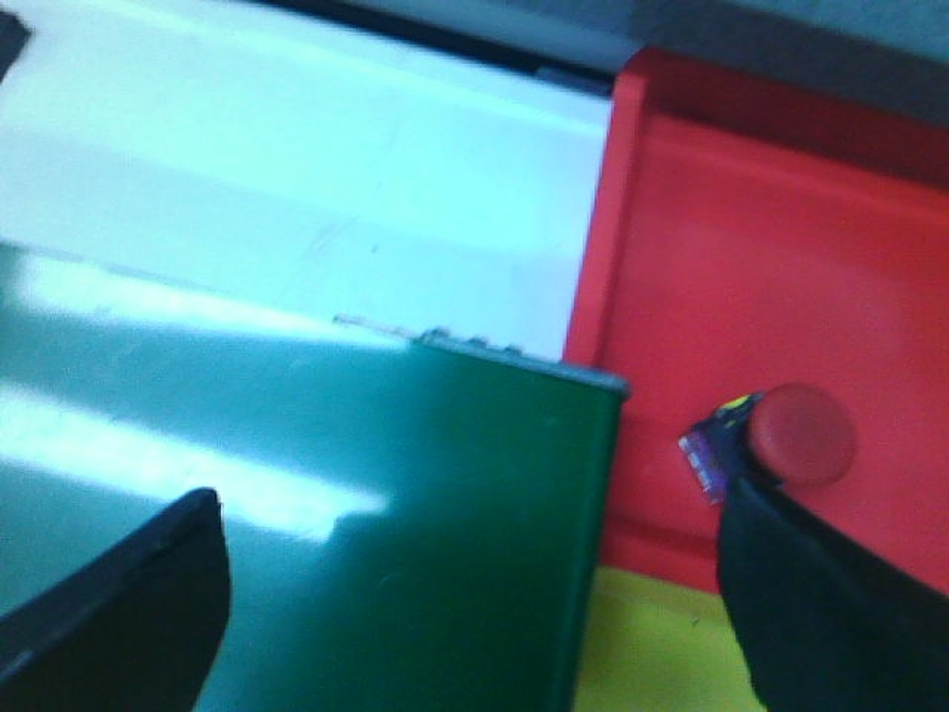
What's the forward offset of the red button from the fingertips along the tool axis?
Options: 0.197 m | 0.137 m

0.137 m

